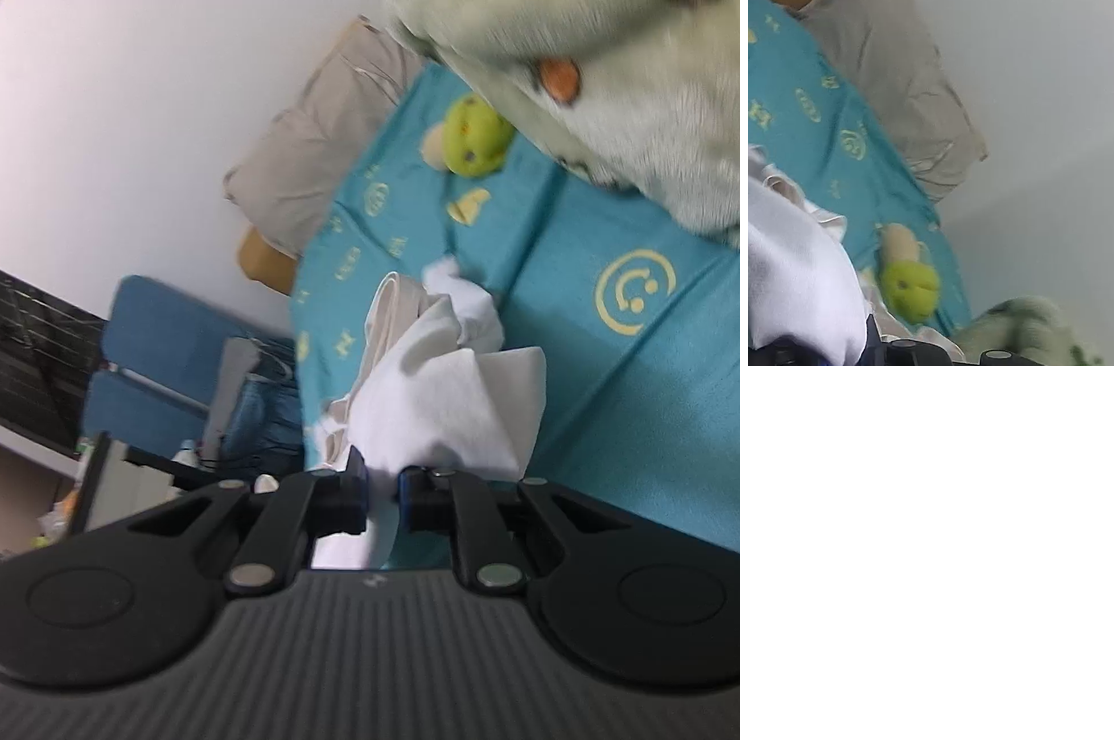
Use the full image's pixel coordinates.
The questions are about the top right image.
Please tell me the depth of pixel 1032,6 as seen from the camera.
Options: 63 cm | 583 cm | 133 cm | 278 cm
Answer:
133 cm
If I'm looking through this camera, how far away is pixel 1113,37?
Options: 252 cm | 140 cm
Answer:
140 cm
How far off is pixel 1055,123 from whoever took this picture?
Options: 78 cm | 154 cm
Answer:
154 cm
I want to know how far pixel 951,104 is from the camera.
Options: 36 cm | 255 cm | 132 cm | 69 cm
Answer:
132 cm
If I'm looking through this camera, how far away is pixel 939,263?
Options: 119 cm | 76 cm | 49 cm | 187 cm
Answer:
119 cm
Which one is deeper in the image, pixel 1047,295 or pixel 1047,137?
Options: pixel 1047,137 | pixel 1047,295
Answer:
pixel 1047,137
